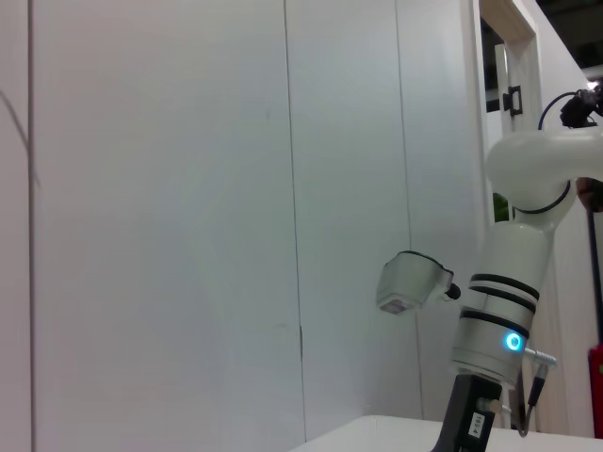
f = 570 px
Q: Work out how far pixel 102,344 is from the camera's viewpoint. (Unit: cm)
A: 53.9 cm.
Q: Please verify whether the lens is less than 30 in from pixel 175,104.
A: Yes.
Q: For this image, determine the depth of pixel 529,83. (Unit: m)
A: 2.483 m.
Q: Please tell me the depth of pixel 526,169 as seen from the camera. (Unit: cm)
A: 47.8 cm.
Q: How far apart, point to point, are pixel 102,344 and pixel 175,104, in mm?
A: 267 mm.
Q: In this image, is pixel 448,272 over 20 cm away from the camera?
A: Yes.
